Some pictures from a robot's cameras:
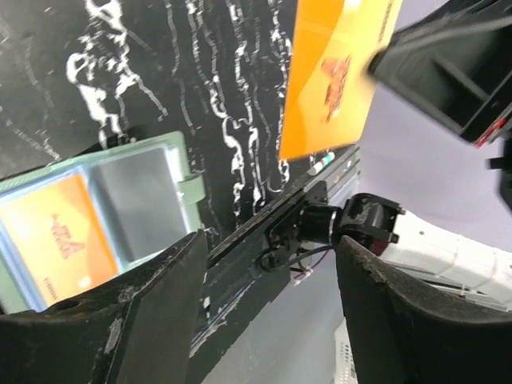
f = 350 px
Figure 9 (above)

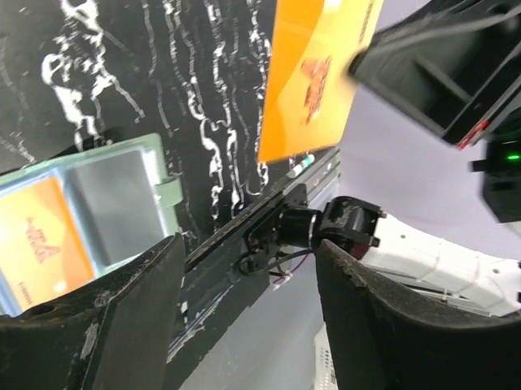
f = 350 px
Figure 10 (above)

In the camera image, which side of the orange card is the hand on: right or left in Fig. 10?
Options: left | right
right
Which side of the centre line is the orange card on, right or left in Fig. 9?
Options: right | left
left
